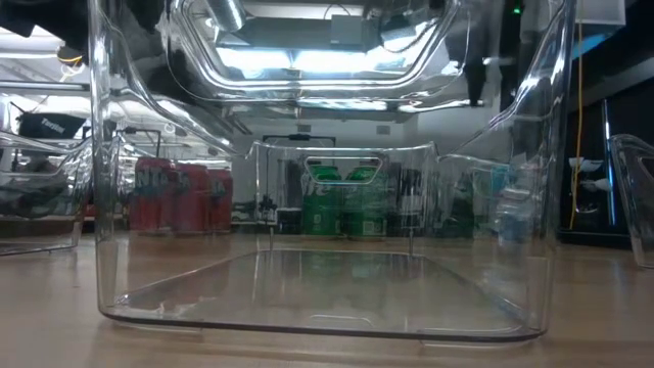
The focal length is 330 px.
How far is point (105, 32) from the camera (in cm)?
26.8
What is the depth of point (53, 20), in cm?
32.2
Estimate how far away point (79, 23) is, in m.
0.32
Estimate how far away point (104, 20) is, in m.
0.27
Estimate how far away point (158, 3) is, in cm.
34.0
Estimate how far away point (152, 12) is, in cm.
34.6
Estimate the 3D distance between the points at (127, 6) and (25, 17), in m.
0.11
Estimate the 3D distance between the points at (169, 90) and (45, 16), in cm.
13.0
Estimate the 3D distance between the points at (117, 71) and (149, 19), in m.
0.07
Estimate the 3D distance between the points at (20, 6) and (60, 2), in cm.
4.0
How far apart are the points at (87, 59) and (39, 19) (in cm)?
11.7
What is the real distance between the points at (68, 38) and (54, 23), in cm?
1.7
